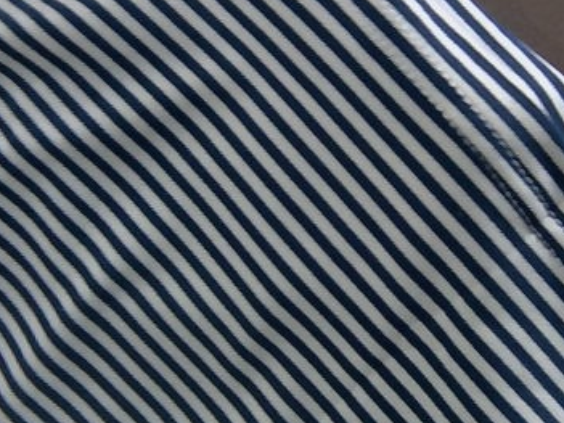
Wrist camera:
How far is the spot at 481,317 from where the picture was taken, in cm?
19.9
camera to the hem located at 543,203 distance pls
(Unit: cm)
19.6
Find the distance between the hem located at 543,203 and the spot at 481,317. (Unit: cm)
3.5
How far are the spot at 471,261 and the spot at 482,142 from each other, in cm?
3.2
